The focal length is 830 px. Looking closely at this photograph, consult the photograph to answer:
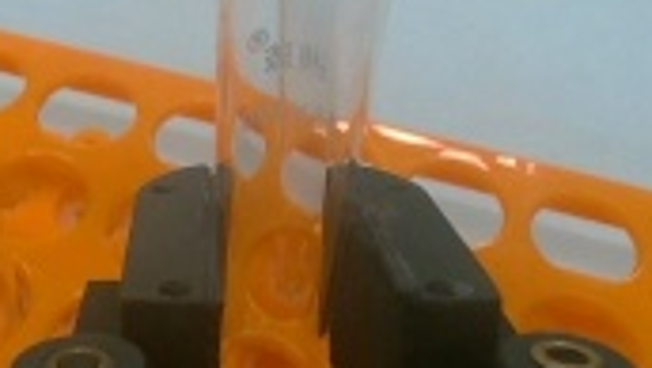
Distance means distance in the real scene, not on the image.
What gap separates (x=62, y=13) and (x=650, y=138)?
0.170 m

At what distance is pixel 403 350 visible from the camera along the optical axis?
3.02 inches

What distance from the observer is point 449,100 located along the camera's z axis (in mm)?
239

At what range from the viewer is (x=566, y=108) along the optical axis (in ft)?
0.798

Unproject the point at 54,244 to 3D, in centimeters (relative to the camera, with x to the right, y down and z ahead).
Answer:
(-4.3, 1.0, 12.6)

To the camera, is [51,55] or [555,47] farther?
[555,47]

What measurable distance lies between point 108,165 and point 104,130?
0.045ft

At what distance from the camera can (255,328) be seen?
94 millimetres

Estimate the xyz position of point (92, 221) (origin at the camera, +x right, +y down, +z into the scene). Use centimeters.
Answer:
(-3.8, 0.6, 13.1)

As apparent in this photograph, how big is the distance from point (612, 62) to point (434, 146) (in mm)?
129

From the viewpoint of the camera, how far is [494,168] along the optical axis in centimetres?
15.1

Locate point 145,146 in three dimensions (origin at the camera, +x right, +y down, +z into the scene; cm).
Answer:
(-3.2, -0.7, 14.4)

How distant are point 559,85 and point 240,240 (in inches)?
7.08

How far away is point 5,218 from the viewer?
0.425ft

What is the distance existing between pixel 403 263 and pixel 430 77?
0.553 ft

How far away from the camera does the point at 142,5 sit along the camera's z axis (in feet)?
0.819

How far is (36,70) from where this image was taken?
15.3 centimetres

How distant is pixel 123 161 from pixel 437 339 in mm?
80

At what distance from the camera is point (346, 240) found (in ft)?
0.305
